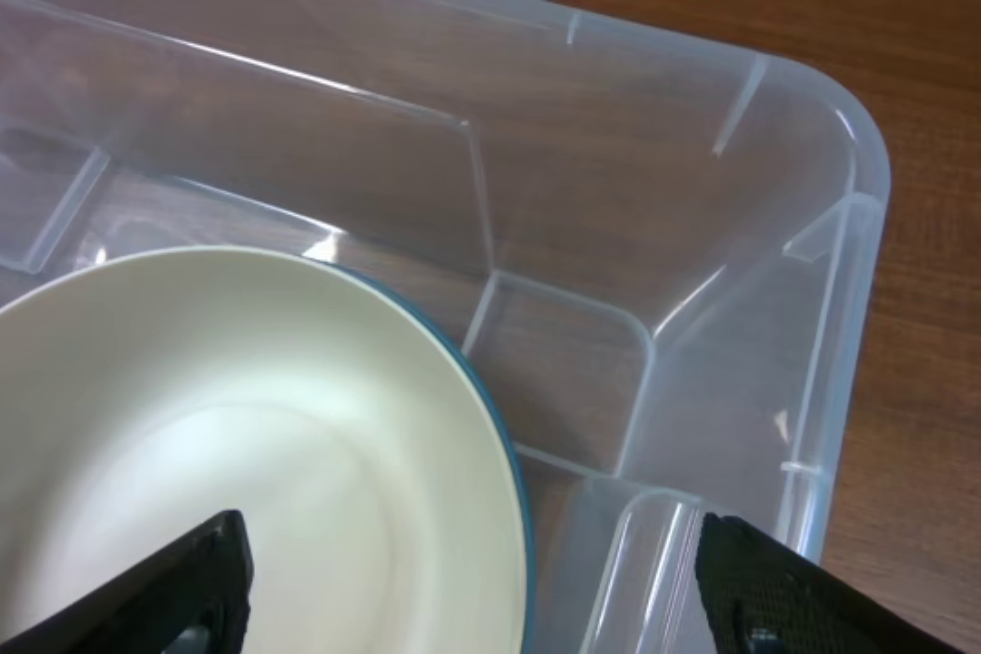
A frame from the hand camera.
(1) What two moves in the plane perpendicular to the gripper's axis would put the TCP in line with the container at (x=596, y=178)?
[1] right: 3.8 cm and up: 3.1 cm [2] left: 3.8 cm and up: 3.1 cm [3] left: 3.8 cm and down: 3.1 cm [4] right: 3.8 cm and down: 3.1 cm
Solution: [1] right: 3.8 cm and up: 3.1 cm
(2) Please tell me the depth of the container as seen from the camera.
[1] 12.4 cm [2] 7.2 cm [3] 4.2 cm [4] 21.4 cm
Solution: [4] 21.4 cm
